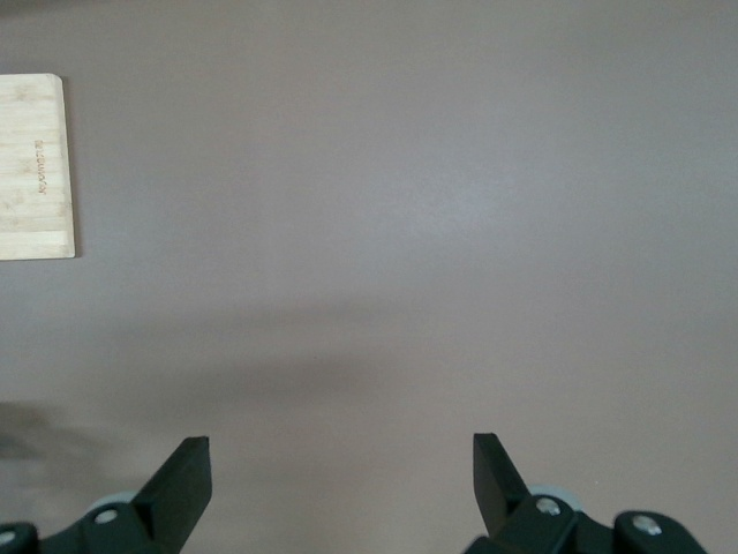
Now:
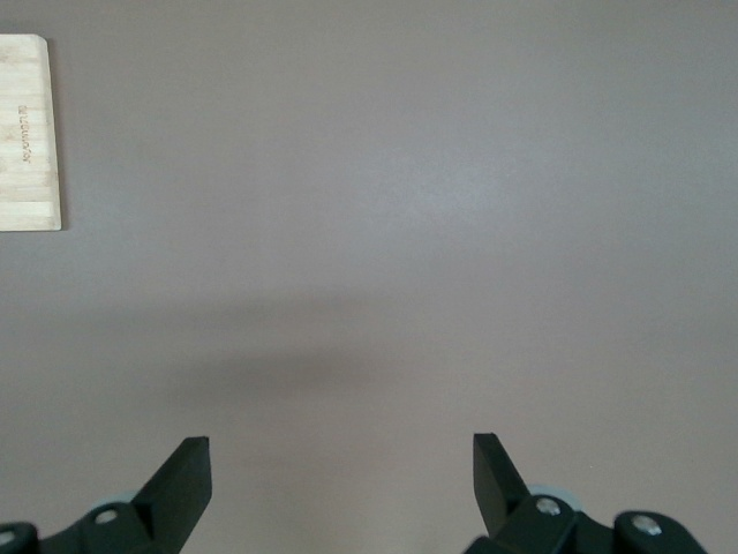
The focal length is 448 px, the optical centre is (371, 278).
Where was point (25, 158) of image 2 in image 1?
[41, 190]
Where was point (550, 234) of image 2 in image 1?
[549, 253]
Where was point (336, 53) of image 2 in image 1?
[336, 82]
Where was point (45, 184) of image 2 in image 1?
[60, 214]
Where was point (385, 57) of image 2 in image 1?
[384, 84]
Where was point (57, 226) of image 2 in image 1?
[70, 254]
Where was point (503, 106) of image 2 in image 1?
[499, 129]
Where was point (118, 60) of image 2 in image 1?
[128, 94]
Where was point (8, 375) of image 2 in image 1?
[25, 398]
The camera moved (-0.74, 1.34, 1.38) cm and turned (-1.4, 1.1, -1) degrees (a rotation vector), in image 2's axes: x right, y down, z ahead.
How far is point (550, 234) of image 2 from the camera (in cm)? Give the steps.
In image 1: (549, 253)
Lens distortion: small
With the camera's turn undone = (549, 253) rotated by (1.4, -1.1, 1) degrees = (540, 245)
Parallax in y = 245 − 234 = 11 px
Pixels from centre = 245 − 278 = -33 px
Depth = (focal length × move down − pixels from centre × move ahead) ÷ parallax = (448 × 1.34 − (-33) × 1.38) ÷ 11 = (600.32 − (-45.54)) ÷ 11 = 645.86 ÷ 11 = 58.7 cm
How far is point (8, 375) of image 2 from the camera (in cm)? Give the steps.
In image 1: (25, 398)
Lens distortion: small
With the camera's turn undone = (25, 398) rotated by (1.4, -1.1, 1) degrees = (11, 382)
Parallax in y = 382 − 375 = 7 px, too small to triangulate
Depth ≈ 59.5 cm
